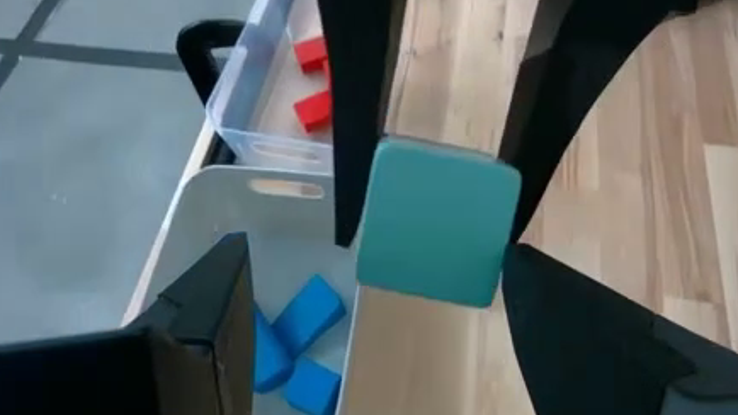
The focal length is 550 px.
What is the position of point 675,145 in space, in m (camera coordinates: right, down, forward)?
(0.268, -0.054, 0.474)

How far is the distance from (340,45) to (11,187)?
1802 millimetres

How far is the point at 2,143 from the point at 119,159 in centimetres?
40.5

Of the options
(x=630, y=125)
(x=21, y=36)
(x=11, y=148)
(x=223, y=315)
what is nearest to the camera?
(x=223, y=315)

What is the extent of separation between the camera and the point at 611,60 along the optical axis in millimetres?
115

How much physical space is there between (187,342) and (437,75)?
1.649 feet

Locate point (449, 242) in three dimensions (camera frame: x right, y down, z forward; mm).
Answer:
(16, 7, 112)

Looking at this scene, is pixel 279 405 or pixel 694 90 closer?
pixel 279 405

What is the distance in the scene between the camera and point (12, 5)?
1.98m

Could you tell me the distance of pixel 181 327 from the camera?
0.07 meters

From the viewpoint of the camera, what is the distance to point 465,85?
52.8 cm

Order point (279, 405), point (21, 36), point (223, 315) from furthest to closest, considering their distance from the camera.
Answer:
point (21, 36) → point (279, 405) → point (223, 315)

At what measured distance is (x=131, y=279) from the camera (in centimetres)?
141.5

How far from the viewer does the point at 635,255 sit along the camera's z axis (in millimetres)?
430

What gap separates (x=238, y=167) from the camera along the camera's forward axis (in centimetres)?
40.7

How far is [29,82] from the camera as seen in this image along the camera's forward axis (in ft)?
5.88

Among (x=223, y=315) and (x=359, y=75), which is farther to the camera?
(x=359, y=75)

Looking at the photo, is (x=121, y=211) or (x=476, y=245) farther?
(x=121, y=211)

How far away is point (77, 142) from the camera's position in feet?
5.41

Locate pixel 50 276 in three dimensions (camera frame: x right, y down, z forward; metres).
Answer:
(-0.830, 0.178, 1.443)

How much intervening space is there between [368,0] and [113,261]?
1505mm

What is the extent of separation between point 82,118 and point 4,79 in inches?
15.07

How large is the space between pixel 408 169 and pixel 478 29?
1.633ft
